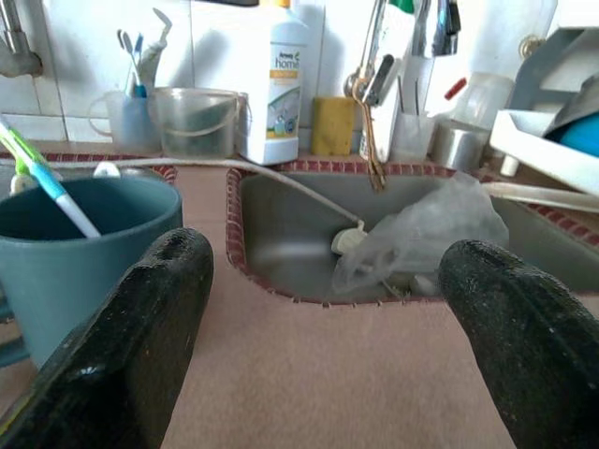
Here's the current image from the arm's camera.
- A robot must accept the correct claim about distance to the camera. Which does it accept: the yellow sponge is nearer or the mug is nearer?
= the mug is nearer
- Looking through the back of a transparency of this image, is the yellow sponge on the left or right of the mug?
= left
- Camera's view: is rightward or leftward the way to push the mug so it ends up touching the yellow sponge?
= rightward
- To stretch a string straight from the camera to one object, which needs the longer string, the yellow sponge or the mug?
= the yellow sponge
